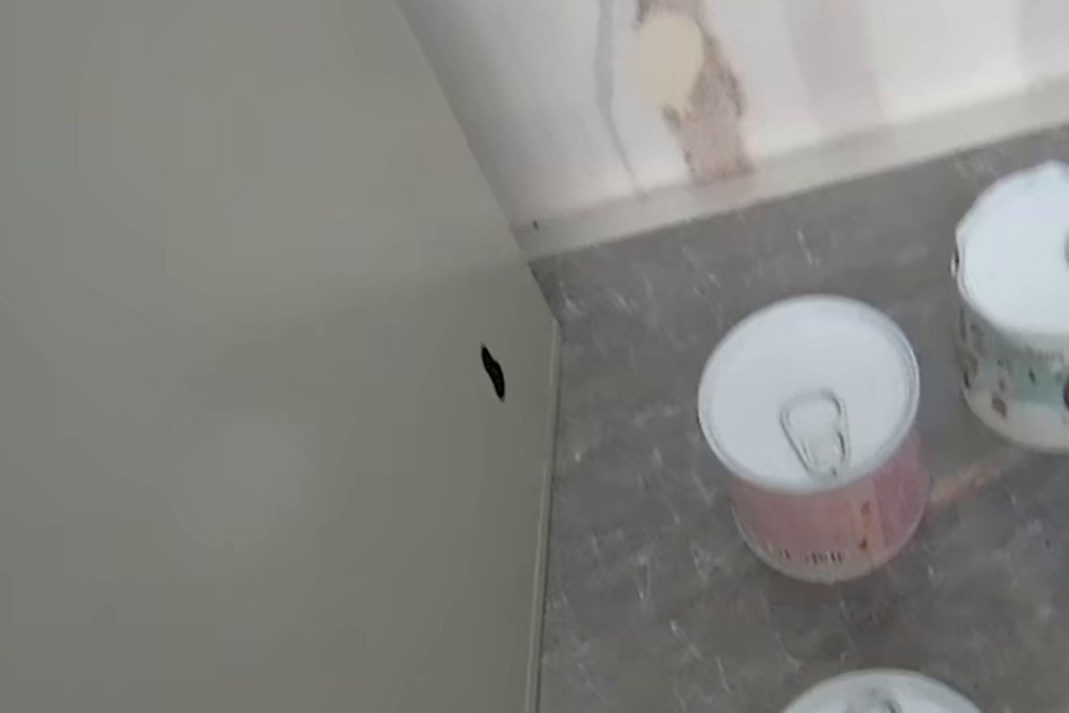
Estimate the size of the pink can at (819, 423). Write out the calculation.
Real span ~ 9.6 cm
Endpoints: (775, 304), (874, 569)
Span in the image = sqrt((874 - 775)**2 + (569 - 304)**2) = 283 px
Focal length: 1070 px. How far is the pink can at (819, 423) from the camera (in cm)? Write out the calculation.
Depth = focal length * real span / span in the image = 1070 * 9.6 / 283 = 36.3 cm
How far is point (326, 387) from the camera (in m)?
0.287
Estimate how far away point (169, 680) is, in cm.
21.1
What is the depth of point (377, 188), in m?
0.332
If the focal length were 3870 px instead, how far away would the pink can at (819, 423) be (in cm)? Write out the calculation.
Depth = focal length * real span / span in the image = 3870 * 9.6 / 283 = 131.3 cm
